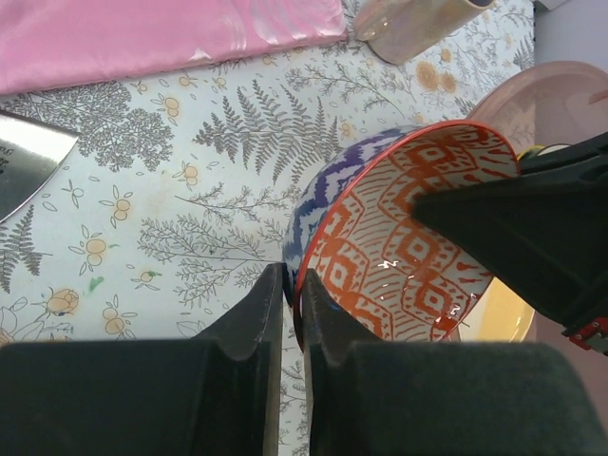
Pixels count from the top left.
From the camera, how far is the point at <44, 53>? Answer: 25.6 cm
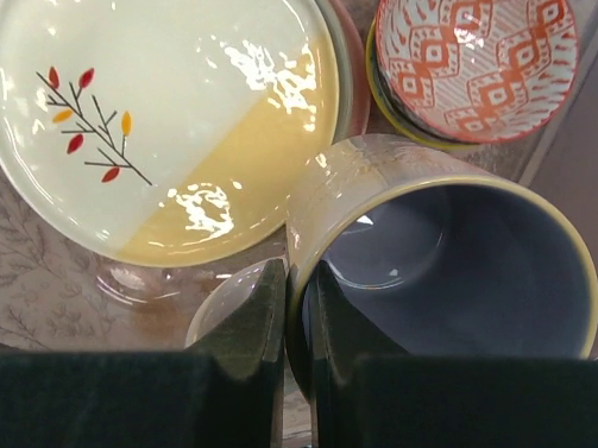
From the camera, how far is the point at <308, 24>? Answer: 26.8 cm
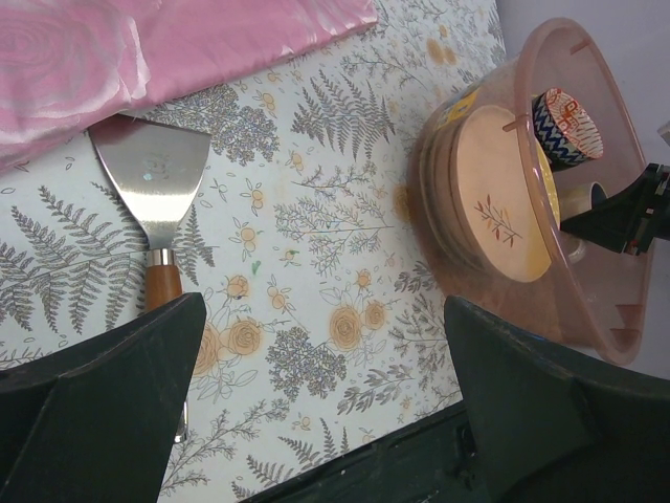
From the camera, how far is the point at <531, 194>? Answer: 33.9 cm
